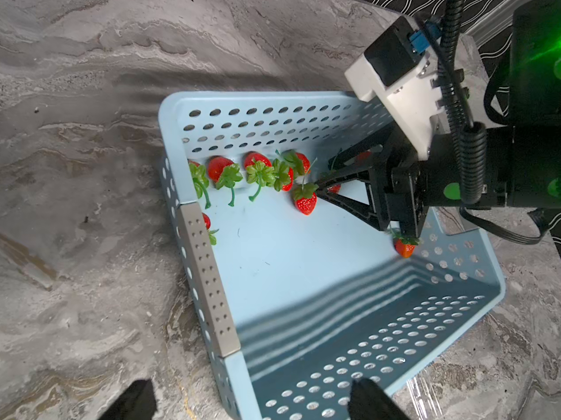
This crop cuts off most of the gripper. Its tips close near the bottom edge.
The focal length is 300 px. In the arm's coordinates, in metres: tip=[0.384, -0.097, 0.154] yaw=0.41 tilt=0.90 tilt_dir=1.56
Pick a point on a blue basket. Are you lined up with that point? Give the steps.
Blue basket: pixel (319, 311)
Spot straight below the gripper: (166, 365)
Error right in the image ~ 0.144 m
Error up in the image ~ 0.040 m
Image right, in the arm's axes = (cos(yaw), sin(yaw)) = (cos(0.41), sin(0.41)) = (0.917, 0.399)
Image up, in the arm's axes = (-sin(yaw), cos(yaw)) = (-0.399, 0.917)
Move = error right * image right + error up * image up = 0.144 * (0.917, 0.399) + 0.040 * (-0.399, 0.917) = (0.116, 0.094) m
Goal = tip + move = (0.384, -0.097) + (0.116, 0.094) = (0.500, -0.003) m
Length of the move = sqrt(0.116**2 + 0.094**2) = 0.149 m
Lined up (within 0.02 m)? 0.149 >= 0.02, so no
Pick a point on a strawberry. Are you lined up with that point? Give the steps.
Strawberry: pixel (225, 171)
Spot straight below the gripper: (166, 365)
Error right in the image ~ 0.033 m
Error up in the image ~ 0.145 m
Image right, in the arm's axes = (cos(yaw), sin(yaw)) = (cos(0.41), sin(0.41)) = (0.917, 0.399)
Image up, in the arm's axes = (-sin(yaw), cos(yaw)) = (-0.399, 0.917)
Move = error right * image right + error up * image up = 0.033 * (0.917, 0.399) + 0.145 * (-0.399, 0.917) = (-0.028, 0.146) m
Goal = tip + move = (0.384, -0.097) + (-0.028, 0.146) = (0.356, 0.049) m
Length of the move = sqrt((-0.028)**2 + 0.146**2) = 0.149 m
Lined up (within 0.02 m)? 0.149 >= 0.02, so no
